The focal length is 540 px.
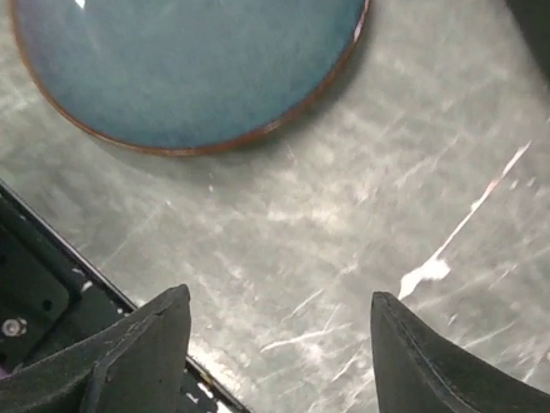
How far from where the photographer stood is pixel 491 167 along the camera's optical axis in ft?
0.996

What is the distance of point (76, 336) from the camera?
1.050 feet

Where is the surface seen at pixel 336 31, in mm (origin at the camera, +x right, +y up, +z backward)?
(35, 96, -304)

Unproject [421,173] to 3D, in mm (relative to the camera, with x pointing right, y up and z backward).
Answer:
(84, 19, -308)

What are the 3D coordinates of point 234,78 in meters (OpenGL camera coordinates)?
(-0.023, 0.074, -0.320)

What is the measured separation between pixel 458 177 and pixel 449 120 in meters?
0.033

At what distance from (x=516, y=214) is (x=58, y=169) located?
0.273m

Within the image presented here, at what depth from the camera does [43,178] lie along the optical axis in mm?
340

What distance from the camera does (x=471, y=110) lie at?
0.310 meters

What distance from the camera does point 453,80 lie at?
31.4 centimetres

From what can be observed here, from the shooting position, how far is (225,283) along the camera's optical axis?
1.031 ft

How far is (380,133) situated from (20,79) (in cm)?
22.8

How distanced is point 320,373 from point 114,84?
20.6cm

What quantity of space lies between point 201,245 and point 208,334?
5.1 cm

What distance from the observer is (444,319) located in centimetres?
29.4

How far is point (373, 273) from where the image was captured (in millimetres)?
303

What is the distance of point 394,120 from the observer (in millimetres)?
315

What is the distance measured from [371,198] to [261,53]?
10.5 centimetres

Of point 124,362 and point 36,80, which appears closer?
point 124,362

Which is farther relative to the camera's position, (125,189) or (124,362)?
(125,189)

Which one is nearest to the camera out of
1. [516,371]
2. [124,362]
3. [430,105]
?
[124,362]

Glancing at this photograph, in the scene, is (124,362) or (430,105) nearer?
(124,362)

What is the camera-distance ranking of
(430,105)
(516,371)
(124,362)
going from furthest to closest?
1. (430,105)
2. (516,371)
3. (124,362)
